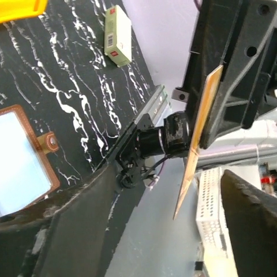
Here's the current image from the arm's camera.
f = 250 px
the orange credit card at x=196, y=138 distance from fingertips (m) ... 0.033
